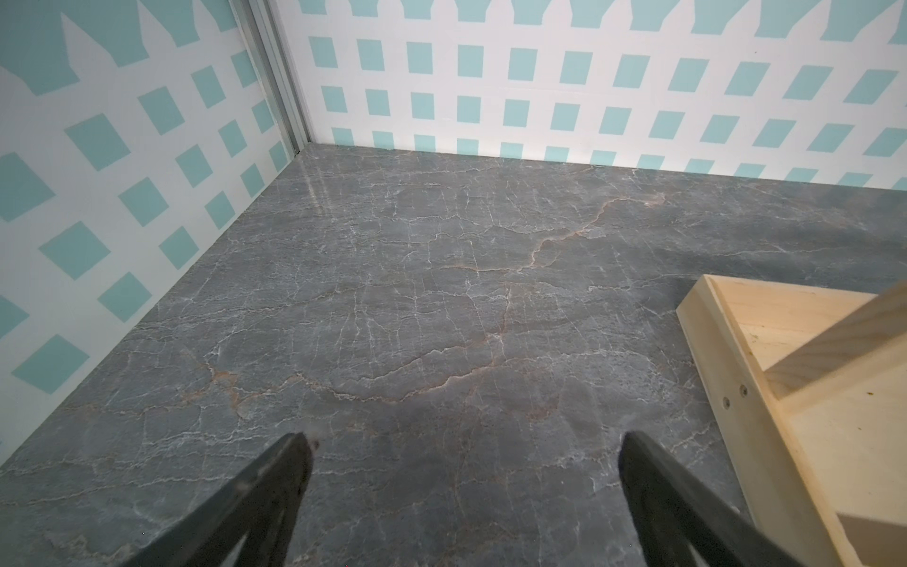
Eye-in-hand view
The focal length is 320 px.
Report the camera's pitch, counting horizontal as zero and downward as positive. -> about 48°
